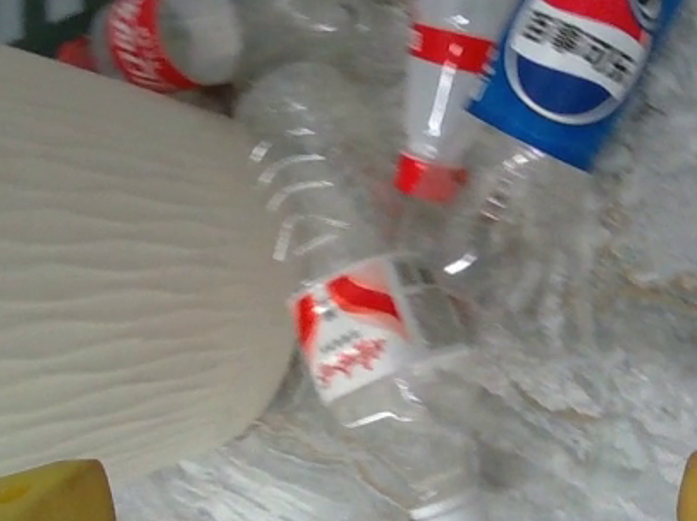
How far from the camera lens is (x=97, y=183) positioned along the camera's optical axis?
282mm

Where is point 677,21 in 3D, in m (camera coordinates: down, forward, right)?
(-0.096, 0.258, 0.132)

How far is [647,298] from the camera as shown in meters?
0.267

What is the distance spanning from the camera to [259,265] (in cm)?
34.8

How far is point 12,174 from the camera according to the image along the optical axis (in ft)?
0.828

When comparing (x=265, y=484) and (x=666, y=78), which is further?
(x=265, y=484)

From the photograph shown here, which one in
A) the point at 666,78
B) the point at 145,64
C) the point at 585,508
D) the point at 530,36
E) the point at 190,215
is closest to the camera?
the point at 530,36

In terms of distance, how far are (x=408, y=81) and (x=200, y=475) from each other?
11.20 inches

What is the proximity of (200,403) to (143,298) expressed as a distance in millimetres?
66

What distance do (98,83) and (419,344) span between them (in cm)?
18.6

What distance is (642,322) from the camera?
0.268 metres

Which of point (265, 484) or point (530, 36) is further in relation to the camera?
point (265, 484)

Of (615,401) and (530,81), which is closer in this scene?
(530,81)

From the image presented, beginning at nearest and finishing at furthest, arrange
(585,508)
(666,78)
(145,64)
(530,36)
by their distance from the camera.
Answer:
(530,36) < (666,78) < (585,508) < (145,64)

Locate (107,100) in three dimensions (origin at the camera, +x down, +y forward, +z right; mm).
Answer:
(-72, 303, -107)

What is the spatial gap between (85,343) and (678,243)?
0.236 meters

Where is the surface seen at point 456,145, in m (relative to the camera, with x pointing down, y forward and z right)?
(-0.052, 0.299, 0.049)

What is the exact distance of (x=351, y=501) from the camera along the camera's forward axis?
0.361 m

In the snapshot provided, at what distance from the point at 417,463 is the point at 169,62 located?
252 mm

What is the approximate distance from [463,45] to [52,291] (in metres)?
0.187

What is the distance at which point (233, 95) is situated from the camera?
0.419 meters

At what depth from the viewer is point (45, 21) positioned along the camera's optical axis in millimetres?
479

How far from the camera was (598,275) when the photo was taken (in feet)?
0.917
